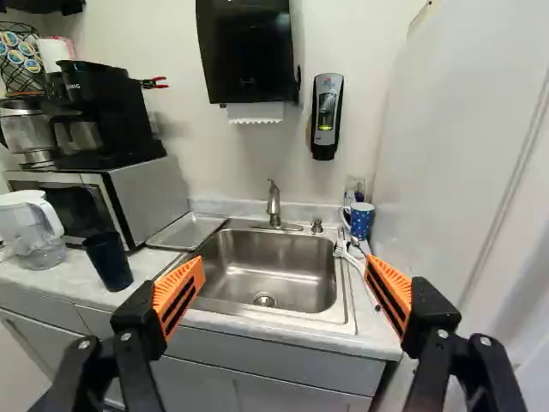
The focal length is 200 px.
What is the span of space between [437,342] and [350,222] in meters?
0.803

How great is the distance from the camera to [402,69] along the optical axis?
23.32 inches

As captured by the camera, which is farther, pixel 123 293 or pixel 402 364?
pixel 123 293

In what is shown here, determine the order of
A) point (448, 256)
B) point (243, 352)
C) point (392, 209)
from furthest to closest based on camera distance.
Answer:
1. point (392, 209)
2. point (243, 352)
3. point (448, 256)

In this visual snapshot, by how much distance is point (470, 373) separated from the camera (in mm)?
101

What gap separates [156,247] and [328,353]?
728mm

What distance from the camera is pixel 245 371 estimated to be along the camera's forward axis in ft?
1.906

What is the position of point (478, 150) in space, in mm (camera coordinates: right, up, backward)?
(255, 83, -261)

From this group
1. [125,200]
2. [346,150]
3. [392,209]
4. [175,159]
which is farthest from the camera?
[175,159]

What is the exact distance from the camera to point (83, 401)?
81 mm

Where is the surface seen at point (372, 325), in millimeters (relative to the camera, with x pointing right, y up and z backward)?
(220, -269, -496)

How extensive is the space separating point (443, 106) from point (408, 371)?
1.674 feet

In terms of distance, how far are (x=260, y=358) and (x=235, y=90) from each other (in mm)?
795

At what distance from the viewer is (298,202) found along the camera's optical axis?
1.006m

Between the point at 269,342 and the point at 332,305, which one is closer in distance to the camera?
the point at 269,342

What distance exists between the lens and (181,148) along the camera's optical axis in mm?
1014

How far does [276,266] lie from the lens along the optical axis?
3.176 feet

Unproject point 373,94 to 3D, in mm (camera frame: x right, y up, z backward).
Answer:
(335, 439, -745)

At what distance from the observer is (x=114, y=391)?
3.088 feet

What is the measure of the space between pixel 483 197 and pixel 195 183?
1.102 metres

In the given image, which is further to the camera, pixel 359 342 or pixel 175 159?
pixel 175 159

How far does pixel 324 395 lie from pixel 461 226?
1.864 ft

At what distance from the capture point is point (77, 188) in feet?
2.279
